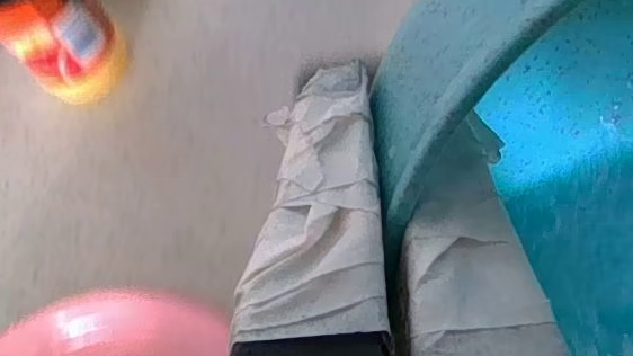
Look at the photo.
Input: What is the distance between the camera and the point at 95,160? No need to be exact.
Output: 422 mm
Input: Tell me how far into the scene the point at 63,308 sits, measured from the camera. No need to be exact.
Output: 362 mm
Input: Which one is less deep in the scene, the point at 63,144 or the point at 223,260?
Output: the point at 223,260
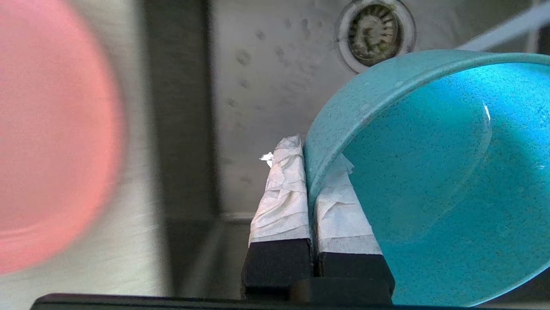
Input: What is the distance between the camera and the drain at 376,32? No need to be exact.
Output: 410 mm
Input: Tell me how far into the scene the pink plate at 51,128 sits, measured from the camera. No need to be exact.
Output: 194 mm
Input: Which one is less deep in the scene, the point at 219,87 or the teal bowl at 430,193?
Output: the teal bowl at 430,193
